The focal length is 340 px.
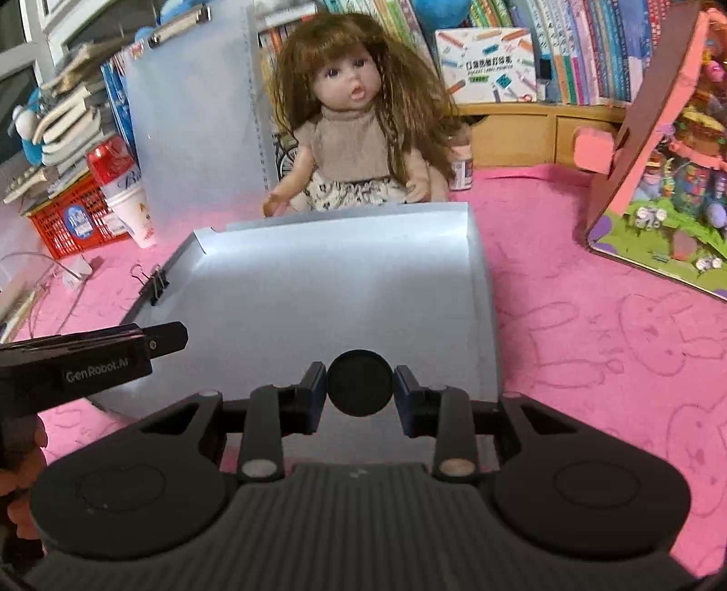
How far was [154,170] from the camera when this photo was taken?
0.390 meters

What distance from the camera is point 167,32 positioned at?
289 mm

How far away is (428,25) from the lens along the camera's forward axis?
0.300m

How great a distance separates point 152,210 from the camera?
1.361ft

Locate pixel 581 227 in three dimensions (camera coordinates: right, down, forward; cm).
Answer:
(22.1, -6.2, 28.3)

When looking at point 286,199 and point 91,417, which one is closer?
point 91,417

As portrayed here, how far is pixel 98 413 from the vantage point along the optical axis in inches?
8.66

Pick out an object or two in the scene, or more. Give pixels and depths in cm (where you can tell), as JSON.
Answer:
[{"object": "round black disc", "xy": [360, 383], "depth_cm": 12.7}, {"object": "colourful box", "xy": [669, 182]}]

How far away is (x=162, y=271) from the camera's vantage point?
0.986ft

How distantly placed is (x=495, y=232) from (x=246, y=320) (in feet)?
0.786

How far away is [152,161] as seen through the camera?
15.13 inches

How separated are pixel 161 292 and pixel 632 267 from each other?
450 mm

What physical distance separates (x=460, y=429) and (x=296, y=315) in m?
0.207

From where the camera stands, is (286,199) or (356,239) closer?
(356,239)

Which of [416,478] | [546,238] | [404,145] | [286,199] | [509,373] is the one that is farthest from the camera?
[286,199]

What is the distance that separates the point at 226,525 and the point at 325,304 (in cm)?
22.8

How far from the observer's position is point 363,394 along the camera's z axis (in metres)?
0.126

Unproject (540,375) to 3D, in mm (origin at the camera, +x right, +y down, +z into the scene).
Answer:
(114, 54, 187)
